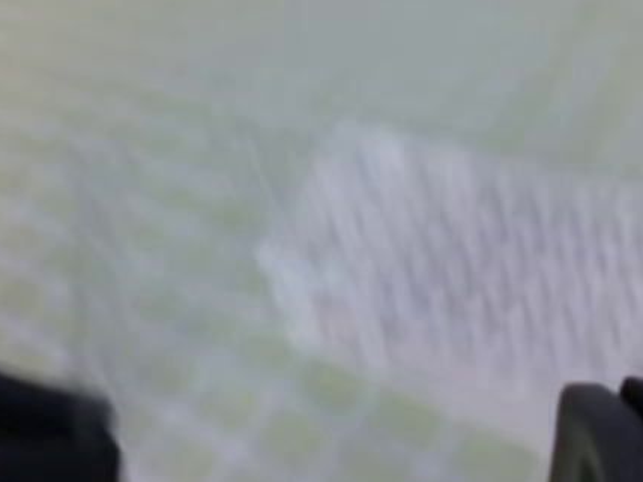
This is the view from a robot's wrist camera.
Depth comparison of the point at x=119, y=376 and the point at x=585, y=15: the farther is the point at x=585, y=15.
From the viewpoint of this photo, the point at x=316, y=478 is 0.462 m away.
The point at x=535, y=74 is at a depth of 0.631 m.
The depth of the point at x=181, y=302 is 0.568 m.
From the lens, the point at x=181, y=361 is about 0.535 m away.
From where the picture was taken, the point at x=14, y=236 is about 0.654 m away.
